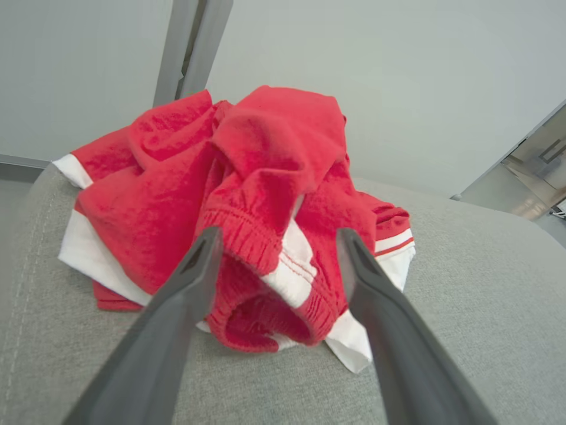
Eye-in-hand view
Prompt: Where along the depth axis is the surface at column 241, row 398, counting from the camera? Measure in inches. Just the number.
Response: 6

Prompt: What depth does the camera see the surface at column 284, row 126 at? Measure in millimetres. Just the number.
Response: 158

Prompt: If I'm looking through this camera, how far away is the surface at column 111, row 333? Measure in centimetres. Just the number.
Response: 15

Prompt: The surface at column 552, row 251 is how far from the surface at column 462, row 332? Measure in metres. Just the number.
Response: 0.54

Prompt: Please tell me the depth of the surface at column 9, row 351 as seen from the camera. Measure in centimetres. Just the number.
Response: 13

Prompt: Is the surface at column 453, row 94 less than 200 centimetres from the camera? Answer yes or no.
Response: Yes.

